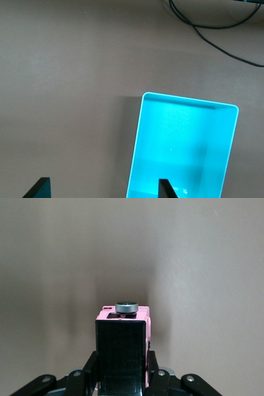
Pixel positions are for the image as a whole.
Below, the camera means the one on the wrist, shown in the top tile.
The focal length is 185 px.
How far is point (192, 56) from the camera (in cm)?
52.9
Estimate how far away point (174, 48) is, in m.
0.529
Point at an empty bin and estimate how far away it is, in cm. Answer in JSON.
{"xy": [178, 147], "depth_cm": 55.1}
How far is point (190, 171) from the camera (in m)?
0.556
